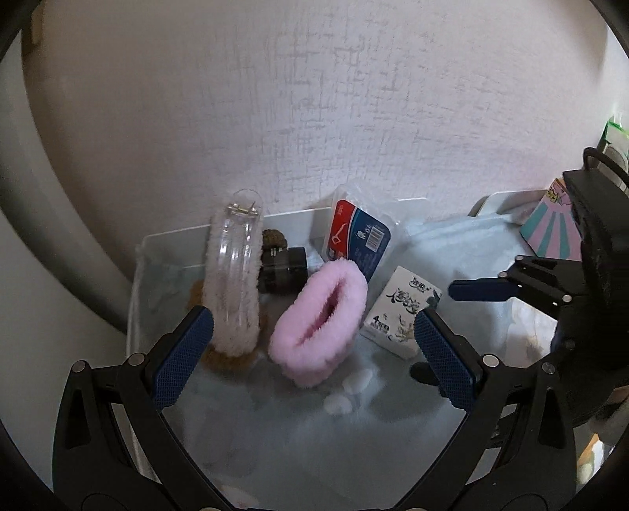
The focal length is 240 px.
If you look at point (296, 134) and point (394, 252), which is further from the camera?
point (394, 252)

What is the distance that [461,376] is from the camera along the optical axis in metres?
0.064

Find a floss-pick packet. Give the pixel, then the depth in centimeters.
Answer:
[356,238], 17.9 centimeters

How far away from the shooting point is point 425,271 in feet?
0.709

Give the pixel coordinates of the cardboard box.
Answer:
(550, 232)

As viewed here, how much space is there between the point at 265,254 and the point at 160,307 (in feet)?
0.339

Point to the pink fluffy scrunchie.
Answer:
(320,324)

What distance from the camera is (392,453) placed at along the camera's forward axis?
11.6 cm

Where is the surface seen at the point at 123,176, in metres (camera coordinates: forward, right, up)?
(0.131, -0.140, 0.058)

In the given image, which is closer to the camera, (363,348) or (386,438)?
(386,438)

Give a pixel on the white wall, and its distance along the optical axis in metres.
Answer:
(315, 98), 0.135 metres

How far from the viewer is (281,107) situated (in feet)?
0.443

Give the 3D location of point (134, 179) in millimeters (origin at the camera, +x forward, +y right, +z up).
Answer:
(137, -132, 56)

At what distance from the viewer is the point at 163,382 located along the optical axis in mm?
62

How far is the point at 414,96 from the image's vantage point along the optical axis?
0.467 ft

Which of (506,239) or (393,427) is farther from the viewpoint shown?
(506,239)

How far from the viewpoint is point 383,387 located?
0.488 feet

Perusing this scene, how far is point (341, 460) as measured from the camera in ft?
0.376

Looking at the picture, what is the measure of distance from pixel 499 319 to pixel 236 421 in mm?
249

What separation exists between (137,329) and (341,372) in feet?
0.482

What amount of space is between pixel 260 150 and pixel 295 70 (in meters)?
0.061
